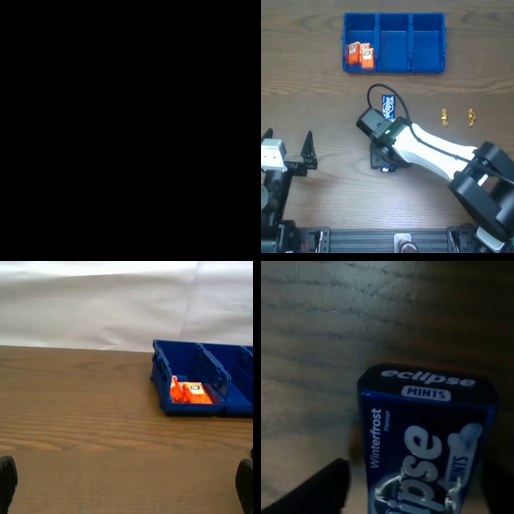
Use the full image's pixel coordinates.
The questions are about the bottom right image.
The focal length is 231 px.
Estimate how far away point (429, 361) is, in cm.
8.0
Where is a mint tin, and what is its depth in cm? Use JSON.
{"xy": [427, 436], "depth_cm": 6.9}
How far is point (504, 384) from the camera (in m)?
0.081
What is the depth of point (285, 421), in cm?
9.8
